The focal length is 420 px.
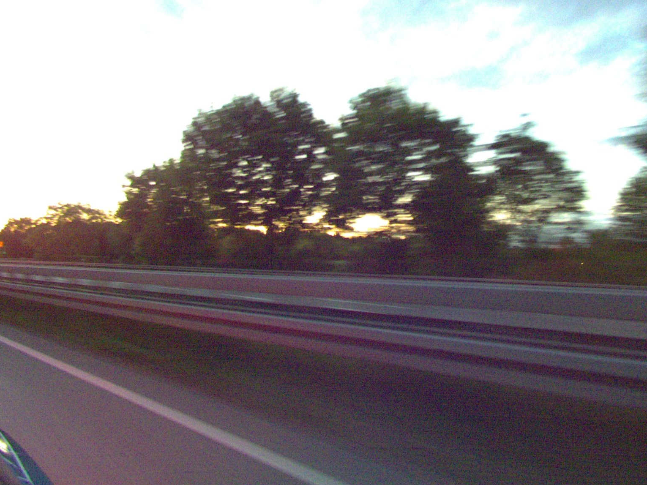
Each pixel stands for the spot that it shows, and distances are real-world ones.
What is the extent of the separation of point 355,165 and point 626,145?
1136 centimetres

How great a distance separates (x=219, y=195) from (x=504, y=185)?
1902 cm

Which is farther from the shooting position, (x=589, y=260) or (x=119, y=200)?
(x=119, y=200)

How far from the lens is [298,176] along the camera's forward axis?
93.6 feet

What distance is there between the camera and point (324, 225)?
2907 centimetres

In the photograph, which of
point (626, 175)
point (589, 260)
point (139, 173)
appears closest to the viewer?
point (589, 260)

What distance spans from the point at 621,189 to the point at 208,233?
32492 mm

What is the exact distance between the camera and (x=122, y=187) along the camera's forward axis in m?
47.3

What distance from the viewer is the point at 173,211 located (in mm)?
39091

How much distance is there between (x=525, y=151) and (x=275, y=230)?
57.7 ft

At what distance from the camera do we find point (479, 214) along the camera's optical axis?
21.3m

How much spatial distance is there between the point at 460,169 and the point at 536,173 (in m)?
3.84

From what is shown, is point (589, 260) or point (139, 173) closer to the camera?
point (589, 260)

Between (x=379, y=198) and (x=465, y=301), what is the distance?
7245 mm

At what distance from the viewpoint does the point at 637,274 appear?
48.4 feet

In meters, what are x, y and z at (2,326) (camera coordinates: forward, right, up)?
(8.71, -6.34, -1.62)

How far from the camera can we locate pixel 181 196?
129 feet

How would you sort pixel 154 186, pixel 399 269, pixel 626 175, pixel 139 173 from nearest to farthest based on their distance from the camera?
pixel 399 269 → pixel 626 175 → pixel 139 173 → pixel 154 186

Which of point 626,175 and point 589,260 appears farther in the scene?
point 626,175

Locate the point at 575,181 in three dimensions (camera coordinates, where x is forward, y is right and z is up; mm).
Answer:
(17751, 10978, 2557)

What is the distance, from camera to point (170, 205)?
4022 centimetres

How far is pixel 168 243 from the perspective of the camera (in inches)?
1693

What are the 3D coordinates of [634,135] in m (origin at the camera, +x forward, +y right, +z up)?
(13.55, 10.40, 3.47)
